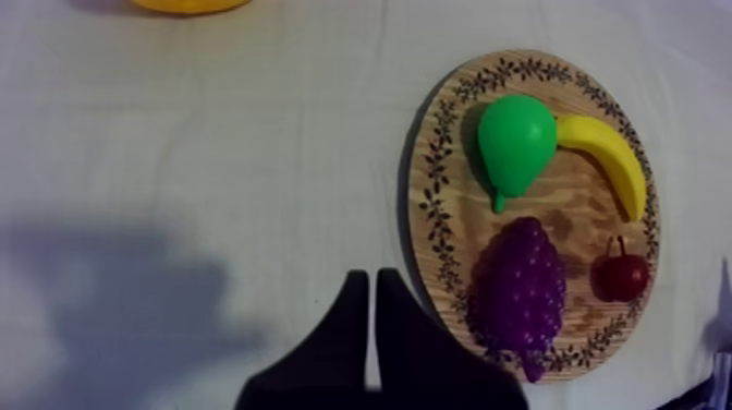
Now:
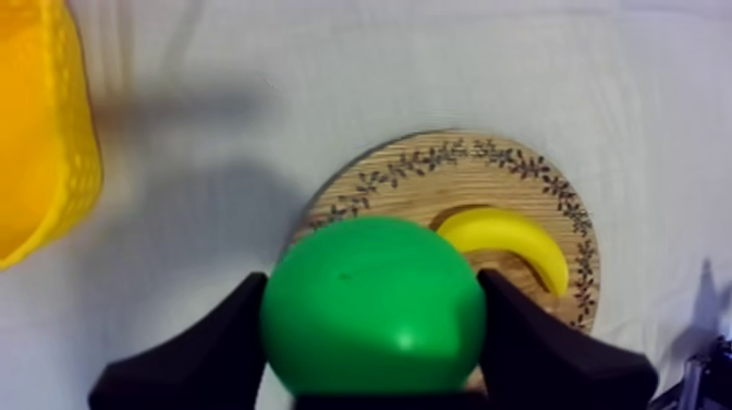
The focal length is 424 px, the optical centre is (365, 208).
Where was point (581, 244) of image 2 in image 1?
[645, 187]
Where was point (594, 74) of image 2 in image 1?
[644, 73]
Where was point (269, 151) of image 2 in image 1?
[428, 18]
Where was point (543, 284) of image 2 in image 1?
[621, 208]
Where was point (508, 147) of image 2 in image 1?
[596, 87]
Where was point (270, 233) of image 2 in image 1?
[417, 75]
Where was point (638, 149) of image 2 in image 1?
[676, 139]
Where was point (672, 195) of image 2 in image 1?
[700, 187]
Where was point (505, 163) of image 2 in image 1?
[594, 97]
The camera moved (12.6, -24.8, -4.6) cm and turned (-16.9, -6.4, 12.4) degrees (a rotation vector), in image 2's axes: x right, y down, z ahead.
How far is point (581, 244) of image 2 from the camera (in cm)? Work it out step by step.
Match in image 1: (645, 187)
Lens distortion: too large to triangulate
Estimated depth ~ 38.8 cm
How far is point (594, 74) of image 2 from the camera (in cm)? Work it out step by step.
Match in image 1: (644, 73)
Lens distortion: too large to triangulate
Estimated depth ~ 38.6 cm
